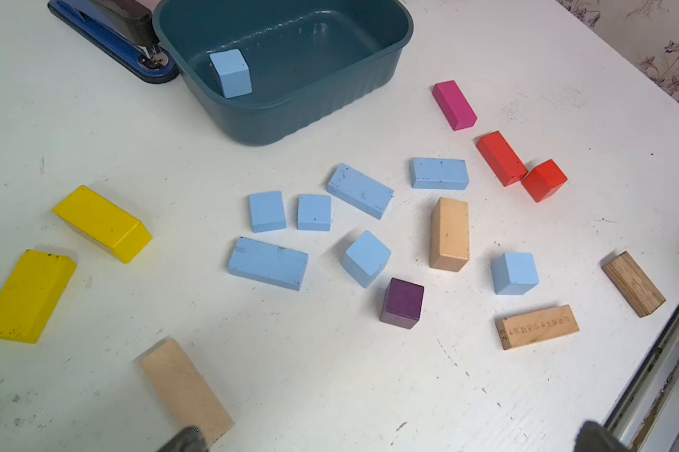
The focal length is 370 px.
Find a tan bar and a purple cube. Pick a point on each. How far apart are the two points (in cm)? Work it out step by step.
Tan bar: pixel (187, 399), depth ≈ 26.0 cm
Purple cube: pixel (403, 302), depth ≈ 30.9 cm
Offset across the image ≈ 16.2 cm
Depth offset = 30.9 - 26.0 = 4.9 cm
Straight-line distance = √(offset across the image² + depth offset²) = √(16.2² + 4.9²) = 16.9 cm
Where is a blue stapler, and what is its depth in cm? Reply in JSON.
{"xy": [104, 21], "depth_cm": 36.0}
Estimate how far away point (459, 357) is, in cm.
32.7
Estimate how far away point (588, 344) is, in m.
0.359
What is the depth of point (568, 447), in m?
0.313
